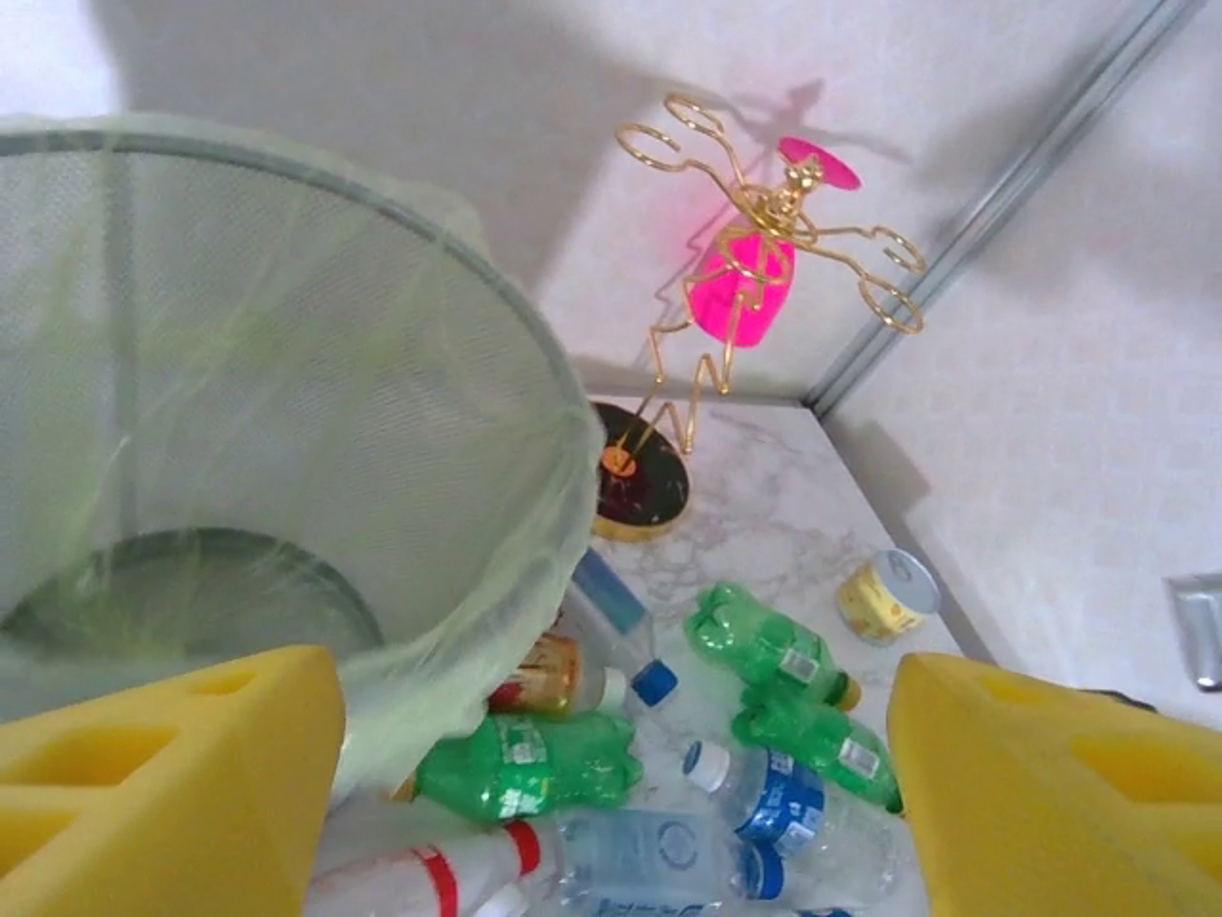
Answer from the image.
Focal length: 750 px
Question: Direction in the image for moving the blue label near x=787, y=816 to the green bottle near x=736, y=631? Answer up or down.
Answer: up

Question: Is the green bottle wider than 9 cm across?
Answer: no

